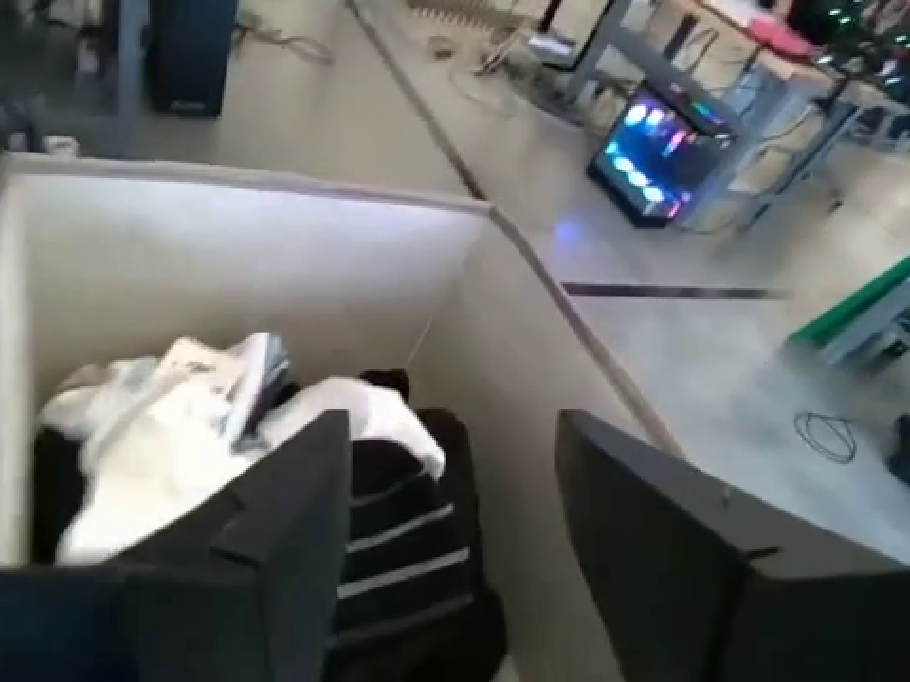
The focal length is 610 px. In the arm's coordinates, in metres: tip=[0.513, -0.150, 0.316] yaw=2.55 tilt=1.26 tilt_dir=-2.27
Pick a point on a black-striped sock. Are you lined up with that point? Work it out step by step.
Black-striped sock: pixel (399, 531)
Spot straight below the gripper: below the image
Error right in the image ≈ 0.045 m
Error up in the image ≈ 0.098 m
Image right, in the arm's axes = (cos(yaw), sin(yaw)) = (cos(2.55), sin(2.55)) = (-0.830, 0.558)
Image up, in the arm's axes = (-sin(yaw), cos(yaw)) = (-0.558, -0.830)
Move = error right × image right + error up × image up = 0.045 × (-0.830, 0.558) + 0.098 × (-0.558, -0.830) = (-0.092, -0.056) m
Goal = tip + move = (0.513, -0.150) + (-0.092, -0.056) = (0.421, -0.206) m
Length of the move = √((-0.092)² + (-0.056)²) = 0.108 m
Lined up (within 0.02 m)? 0.108 ≥ 0.02, so no
